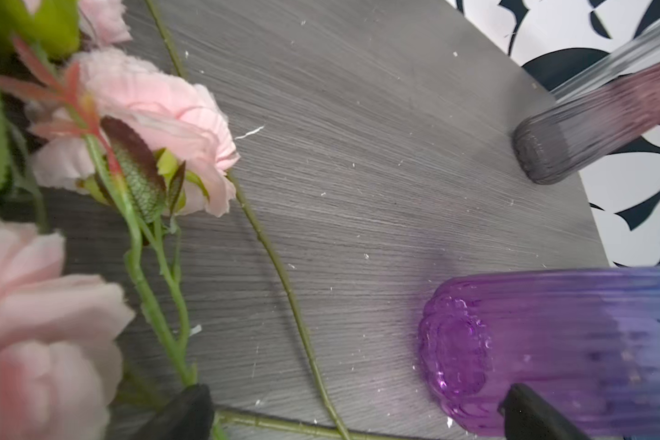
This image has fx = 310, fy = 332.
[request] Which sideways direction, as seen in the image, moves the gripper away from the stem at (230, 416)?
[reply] Right
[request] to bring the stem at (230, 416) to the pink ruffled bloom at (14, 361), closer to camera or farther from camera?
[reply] Closer
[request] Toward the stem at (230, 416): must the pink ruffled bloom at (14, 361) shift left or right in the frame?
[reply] Right
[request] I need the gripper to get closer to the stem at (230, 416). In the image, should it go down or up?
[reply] Down
